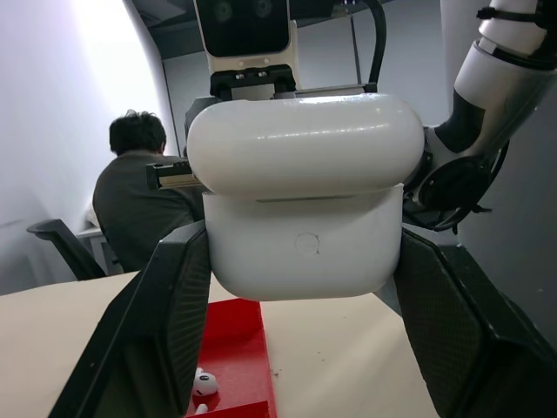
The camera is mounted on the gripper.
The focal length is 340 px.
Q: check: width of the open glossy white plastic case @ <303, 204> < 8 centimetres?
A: Yes.
